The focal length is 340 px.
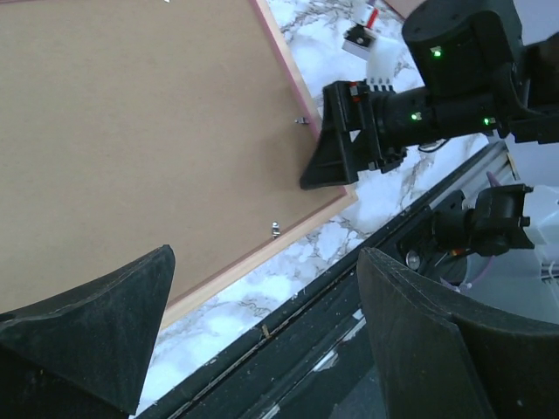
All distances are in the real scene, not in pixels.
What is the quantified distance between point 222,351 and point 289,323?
0.088 metres

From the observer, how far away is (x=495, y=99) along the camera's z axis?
273 mm

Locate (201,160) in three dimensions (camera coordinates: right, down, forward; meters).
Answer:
(-0.089, -0.059, 0.377)

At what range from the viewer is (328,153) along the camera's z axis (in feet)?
1.204

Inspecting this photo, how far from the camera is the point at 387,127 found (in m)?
0.341

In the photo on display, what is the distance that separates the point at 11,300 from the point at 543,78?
45.5cm

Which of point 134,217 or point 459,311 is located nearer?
point 459,311

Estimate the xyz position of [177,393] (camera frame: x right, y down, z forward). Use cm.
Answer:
(-10.3, 17.8, 33.6)

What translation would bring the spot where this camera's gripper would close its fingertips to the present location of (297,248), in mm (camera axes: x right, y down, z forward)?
(26, 24, 277)

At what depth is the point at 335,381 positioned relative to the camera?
426 millimetres

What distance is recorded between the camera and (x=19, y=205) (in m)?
0.289

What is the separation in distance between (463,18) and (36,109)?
0.356 m

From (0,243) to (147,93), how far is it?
0.192m

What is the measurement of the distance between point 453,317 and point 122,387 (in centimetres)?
9.3

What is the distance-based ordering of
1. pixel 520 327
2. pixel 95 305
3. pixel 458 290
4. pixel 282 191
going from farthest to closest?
pixel 458 290 → pixel 282 191 → pixel 95 305 → pixel 520 327

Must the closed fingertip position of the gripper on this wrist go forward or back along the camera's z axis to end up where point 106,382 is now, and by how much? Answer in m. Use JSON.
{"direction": "back", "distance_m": 0.058}

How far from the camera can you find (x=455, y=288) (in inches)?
22.00

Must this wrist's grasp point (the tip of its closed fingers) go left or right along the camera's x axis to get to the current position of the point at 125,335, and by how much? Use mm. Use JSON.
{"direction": "left", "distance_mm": 40}

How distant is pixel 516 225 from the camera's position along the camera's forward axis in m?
0.422

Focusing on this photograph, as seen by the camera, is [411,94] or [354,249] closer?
[411,94]

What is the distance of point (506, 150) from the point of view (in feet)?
2.359

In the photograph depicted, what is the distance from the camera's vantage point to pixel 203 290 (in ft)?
1.179

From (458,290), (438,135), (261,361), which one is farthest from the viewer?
(458,290)

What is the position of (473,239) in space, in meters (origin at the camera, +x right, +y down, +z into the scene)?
(0.269, 0.036, 0.476)

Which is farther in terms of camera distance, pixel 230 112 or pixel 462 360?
pixel 230 112

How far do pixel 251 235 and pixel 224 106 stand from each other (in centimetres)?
15.3

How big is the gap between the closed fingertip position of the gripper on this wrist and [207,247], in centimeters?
23.1
